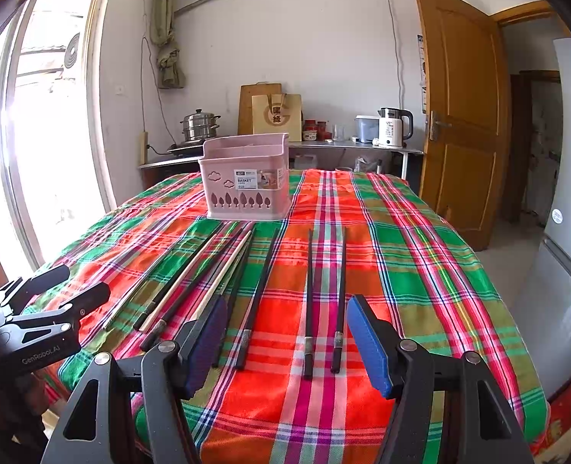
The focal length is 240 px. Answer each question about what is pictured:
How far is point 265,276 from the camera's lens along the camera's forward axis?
0.26 meters

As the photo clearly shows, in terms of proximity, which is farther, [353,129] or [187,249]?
[353,129]

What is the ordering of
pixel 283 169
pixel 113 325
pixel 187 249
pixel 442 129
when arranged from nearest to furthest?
pixel 113 325 → pixel 187 249 → pixel 283 169 → pixel 442 129

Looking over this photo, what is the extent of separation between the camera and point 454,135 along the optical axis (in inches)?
42.54

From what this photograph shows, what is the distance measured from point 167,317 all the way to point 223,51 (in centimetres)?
196.2

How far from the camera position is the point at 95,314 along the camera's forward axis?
193mm

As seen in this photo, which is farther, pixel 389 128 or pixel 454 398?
pixel 389 128

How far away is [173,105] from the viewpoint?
5.270 ft

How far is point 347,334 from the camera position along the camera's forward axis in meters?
0.18

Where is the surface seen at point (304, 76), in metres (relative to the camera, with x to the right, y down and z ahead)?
(0.134, -1.135, 1.449)

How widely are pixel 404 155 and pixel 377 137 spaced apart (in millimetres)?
264

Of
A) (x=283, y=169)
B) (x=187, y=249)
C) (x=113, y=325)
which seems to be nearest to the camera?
(x=113, y=325)

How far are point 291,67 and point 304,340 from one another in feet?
5.90

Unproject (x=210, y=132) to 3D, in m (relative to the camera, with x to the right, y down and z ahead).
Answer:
(-0.510, -0.682, 1.448)

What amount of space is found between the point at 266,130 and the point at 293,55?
0.68m

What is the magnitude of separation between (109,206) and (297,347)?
5.294 ft

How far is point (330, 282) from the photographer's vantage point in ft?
0.81

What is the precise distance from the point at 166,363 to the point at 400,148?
1391 mm

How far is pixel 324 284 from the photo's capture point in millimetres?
245

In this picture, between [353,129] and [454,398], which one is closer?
[454,398]

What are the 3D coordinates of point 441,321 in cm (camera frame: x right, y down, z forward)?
(14.9, 8.4, 17.8)

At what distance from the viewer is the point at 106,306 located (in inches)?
8.22

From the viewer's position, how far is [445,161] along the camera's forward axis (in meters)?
1.16
